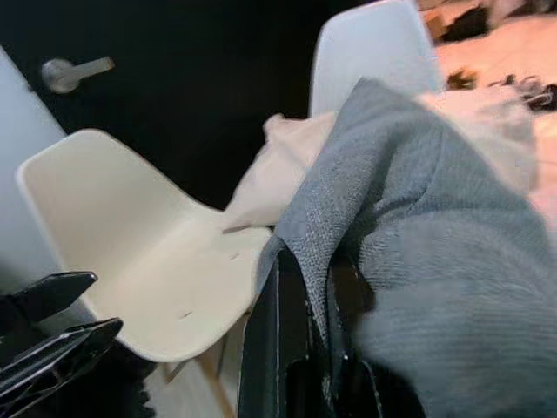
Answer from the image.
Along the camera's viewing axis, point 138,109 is 88.9 cm out.
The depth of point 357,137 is 11.9 cm.
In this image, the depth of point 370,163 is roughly 10.7 cm.
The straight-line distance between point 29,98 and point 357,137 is 96.7 cm.
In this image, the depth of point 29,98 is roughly 83.7 cm.
